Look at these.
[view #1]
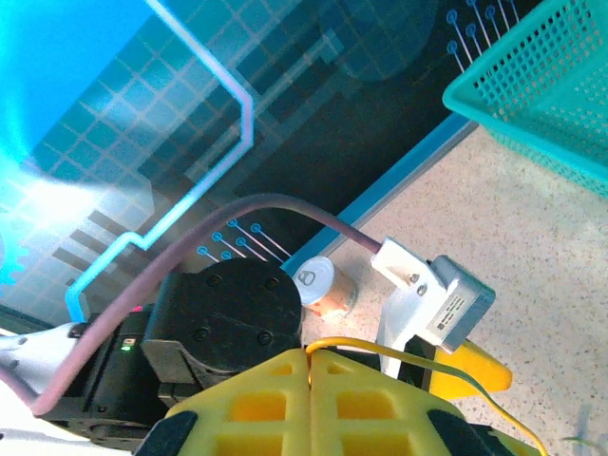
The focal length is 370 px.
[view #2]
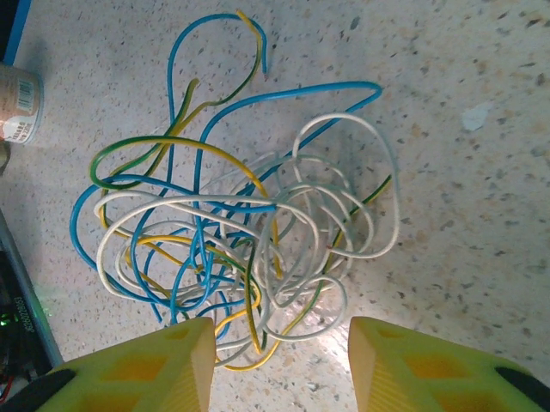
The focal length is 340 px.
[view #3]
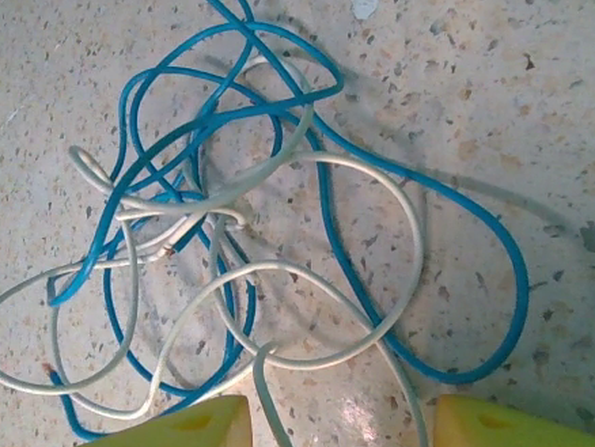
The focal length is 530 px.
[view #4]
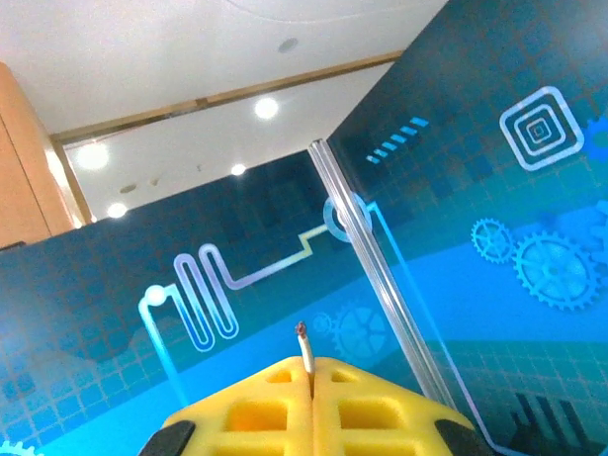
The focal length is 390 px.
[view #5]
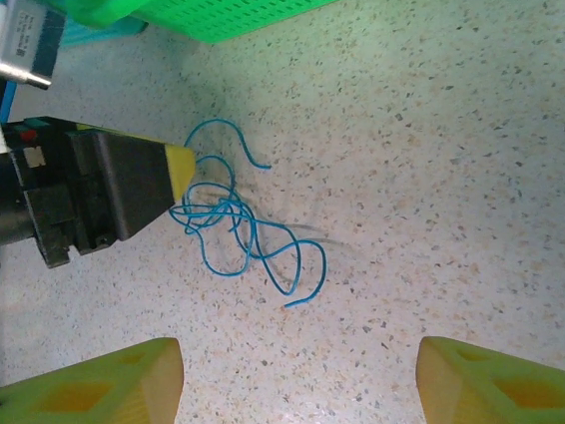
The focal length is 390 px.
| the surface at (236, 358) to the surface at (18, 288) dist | 0.352m. |
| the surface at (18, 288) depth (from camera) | 0.461m. |
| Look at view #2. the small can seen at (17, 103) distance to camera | 0.307m. |
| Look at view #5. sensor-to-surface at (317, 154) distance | 0.237m. |
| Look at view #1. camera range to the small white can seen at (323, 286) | 0.496m. |
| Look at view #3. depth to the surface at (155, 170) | 0.153m. |
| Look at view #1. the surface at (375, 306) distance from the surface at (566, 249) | 0.229m. |
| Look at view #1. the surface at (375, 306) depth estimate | 0.502m. |
